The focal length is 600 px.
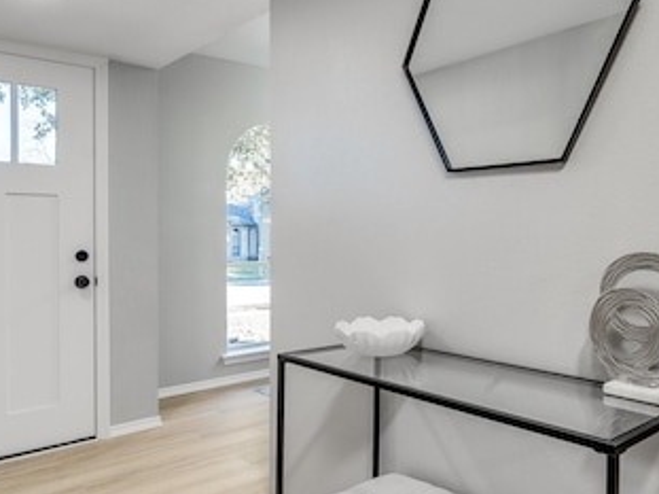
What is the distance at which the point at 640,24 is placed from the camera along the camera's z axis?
1227mm

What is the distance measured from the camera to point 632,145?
4.11 feet

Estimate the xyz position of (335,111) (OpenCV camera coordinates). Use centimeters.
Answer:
(4, -49, 220)

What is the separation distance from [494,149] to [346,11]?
87cm

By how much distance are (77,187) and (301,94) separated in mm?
1793

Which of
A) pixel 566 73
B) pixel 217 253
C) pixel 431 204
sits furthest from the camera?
pixel 217 253

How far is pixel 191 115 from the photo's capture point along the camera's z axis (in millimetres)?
4497

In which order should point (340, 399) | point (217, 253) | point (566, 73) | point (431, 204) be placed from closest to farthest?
1. point (566, 73)
2. point (431, 204)
3. point (340, 399)
4. point (217, 253)

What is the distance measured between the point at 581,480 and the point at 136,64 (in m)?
3.39

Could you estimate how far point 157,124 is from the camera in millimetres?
3956

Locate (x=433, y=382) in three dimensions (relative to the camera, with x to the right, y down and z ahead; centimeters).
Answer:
(27, 34, 150)

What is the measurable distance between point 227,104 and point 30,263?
5.85 ft

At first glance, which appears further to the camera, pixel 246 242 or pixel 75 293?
pixel 246 242

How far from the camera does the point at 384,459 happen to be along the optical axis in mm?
2004

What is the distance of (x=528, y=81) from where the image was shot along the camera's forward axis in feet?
4.86

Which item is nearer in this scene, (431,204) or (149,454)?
(431,204)

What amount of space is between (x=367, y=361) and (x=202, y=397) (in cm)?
294

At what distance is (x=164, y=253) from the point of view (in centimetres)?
446

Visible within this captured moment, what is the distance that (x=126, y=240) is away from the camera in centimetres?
384

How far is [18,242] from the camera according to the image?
3486 millimetres

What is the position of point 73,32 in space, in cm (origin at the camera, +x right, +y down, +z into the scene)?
(-122, -106, 325)

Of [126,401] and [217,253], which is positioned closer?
[126,401]

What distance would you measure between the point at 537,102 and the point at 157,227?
3.00 meters
